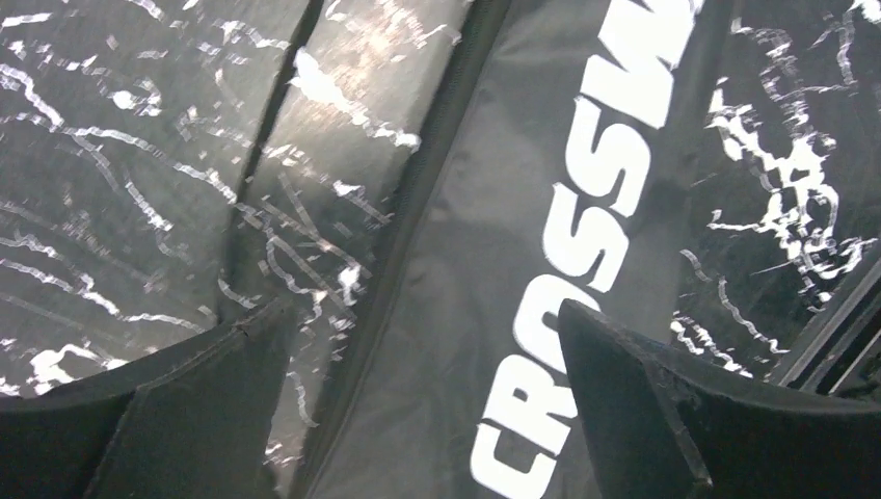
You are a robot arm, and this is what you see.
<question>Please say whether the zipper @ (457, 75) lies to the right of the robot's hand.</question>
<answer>Yes</answer>
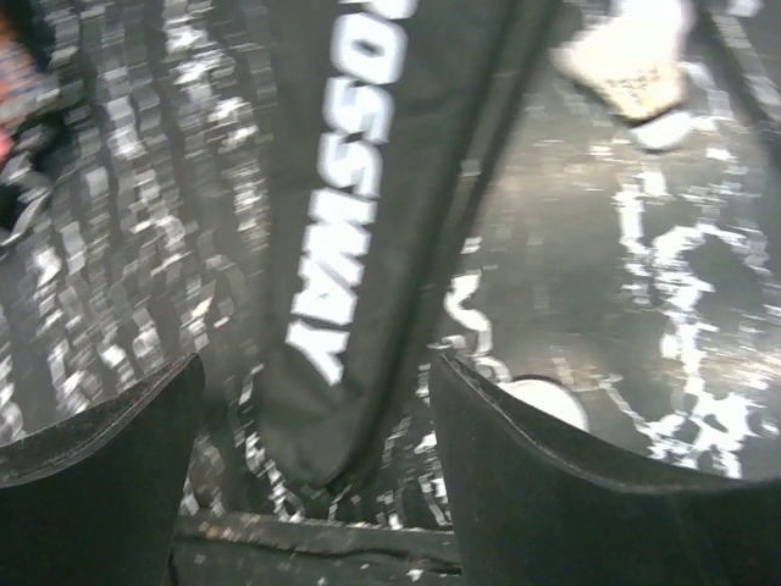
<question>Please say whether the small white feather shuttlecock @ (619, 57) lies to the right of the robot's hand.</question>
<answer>Yes</answer>
